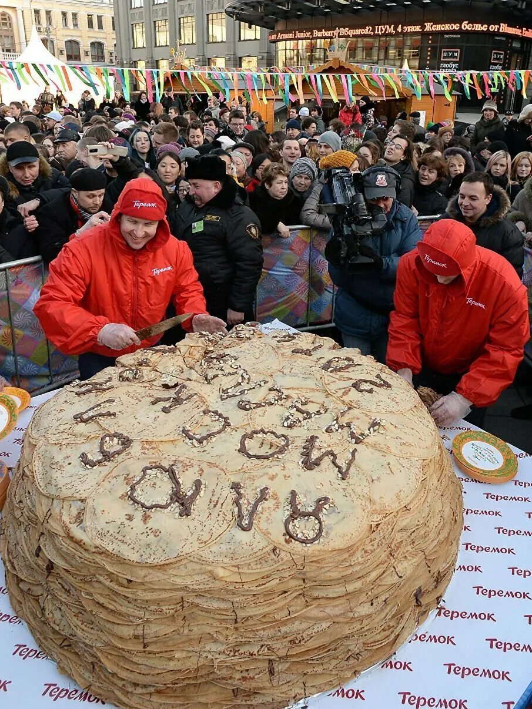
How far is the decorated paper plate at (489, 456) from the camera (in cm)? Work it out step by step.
Opposite edges: (452, 440), (516, 474)
True size ≈ 38.4 cm
Size in pixels = √((516 − 452)² + (474 − 440)²) = 72 px
Focal length ≈ 560 px
Distance from the camera = focal length × true size / size in pixels = 560 × 38.4 / 72 = 298.7 cm
